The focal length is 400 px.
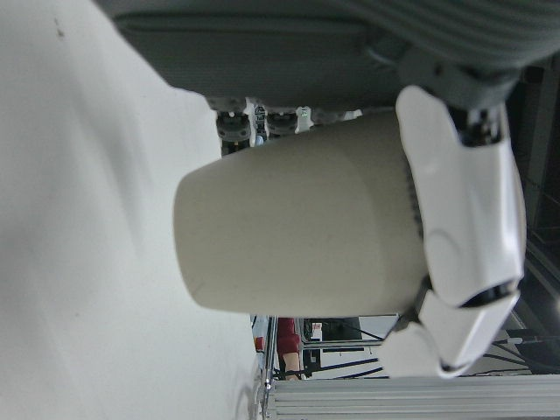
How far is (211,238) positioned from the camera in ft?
0.391

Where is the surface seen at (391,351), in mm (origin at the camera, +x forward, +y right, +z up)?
(111, 30, -39)

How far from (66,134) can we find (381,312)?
0.181m

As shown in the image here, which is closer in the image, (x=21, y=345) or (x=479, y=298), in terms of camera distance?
(x=479, y=298)

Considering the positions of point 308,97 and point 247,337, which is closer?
point 308,97

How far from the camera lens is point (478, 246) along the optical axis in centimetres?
7.8

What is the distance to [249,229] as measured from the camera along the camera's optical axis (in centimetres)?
11.4

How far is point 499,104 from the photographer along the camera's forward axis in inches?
2.86

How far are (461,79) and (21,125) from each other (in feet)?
0.594

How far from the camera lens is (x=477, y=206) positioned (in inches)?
3.00

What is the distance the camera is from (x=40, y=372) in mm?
180

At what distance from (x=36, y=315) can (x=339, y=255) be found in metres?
0.148

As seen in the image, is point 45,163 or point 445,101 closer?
point 445,101

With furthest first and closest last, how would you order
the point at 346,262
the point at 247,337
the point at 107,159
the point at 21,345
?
the point at 247,337, the point at 107,159, the point at 21,345, the point at 346,262

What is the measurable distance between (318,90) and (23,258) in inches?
6.03

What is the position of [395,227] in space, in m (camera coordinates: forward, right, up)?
(0.101, 0.028, -0.005)

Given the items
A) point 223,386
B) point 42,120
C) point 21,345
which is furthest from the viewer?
point 223,386

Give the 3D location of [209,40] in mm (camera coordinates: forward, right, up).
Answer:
(76, -13, 31)

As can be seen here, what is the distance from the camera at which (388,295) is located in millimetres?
107

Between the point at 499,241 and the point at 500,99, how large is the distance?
2.7 cm

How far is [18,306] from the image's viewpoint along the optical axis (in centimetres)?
17.0

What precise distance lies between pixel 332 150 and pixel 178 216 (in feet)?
0.170

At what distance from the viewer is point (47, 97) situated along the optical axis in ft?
0.641
